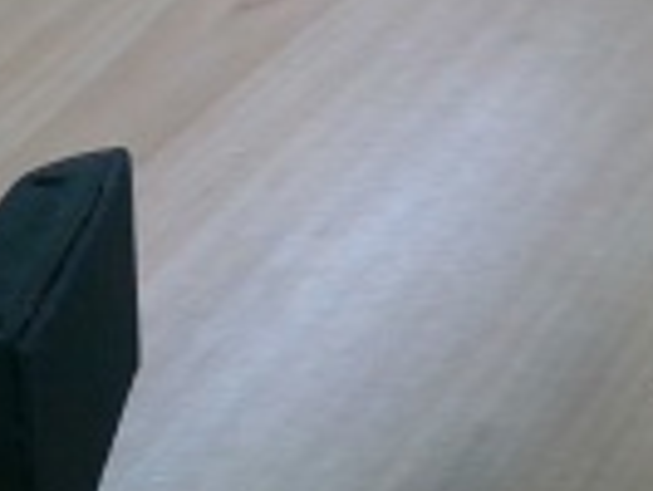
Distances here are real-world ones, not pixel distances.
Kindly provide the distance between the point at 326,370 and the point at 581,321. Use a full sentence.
The direct distance between the point at 326,370 and the point at 581,321 works out to 0.036 m.
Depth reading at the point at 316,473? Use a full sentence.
Looking through the camera, the point at 316,473 is about 0.141 m away.
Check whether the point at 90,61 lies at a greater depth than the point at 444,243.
yes
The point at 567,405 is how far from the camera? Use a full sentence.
Relative to the camera, the point at 567,405 sits at a depth of 0.144 m.
